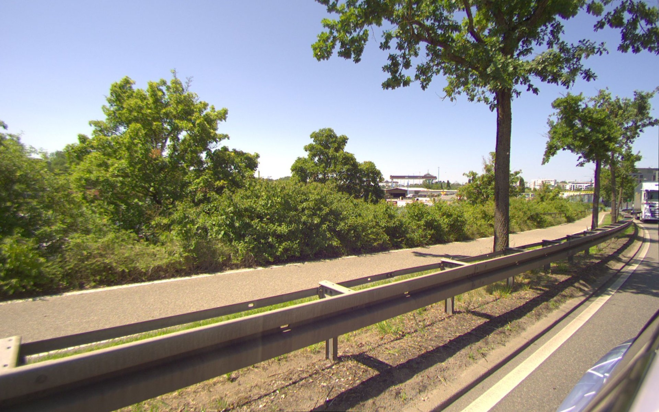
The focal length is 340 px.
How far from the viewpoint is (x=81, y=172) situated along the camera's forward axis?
6.73 m

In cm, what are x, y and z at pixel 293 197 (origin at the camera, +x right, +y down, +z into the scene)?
(-77, -11, 841)

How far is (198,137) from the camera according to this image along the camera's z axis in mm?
7907

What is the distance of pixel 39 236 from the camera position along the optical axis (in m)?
4.80

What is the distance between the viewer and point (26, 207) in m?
4.84

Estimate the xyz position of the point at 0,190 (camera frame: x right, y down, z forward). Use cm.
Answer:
(-505, -18, 531)

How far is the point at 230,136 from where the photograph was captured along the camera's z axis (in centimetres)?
817

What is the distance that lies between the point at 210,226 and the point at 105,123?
4624 mm

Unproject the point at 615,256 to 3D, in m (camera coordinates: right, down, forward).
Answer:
(7.53, 1.36, 8.84)

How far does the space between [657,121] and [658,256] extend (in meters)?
18.5

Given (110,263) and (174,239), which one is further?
(174,239)

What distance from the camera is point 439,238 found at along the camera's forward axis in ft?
36.3

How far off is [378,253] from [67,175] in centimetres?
641

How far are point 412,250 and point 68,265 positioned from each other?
23.5 feet

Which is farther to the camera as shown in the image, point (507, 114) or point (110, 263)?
point (507, 114)

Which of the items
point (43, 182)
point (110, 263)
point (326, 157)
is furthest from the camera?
point (326, 157)

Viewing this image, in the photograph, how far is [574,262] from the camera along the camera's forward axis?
26.2 feet

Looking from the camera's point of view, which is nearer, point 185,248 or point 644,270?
point 185,248

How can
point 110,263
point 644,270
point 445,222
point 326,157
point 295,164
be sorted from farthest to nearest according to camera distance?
point 326,157 > point 295,164 > point 445,222 > point 644,270 > point 110,263

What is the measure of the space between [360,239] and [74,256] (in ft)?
18.6

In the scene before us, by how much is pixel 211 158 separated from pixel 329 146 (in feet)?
27.0

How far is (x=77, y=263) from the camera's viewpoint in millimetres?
4839

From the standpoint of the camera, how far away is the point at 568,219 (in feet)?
87.8
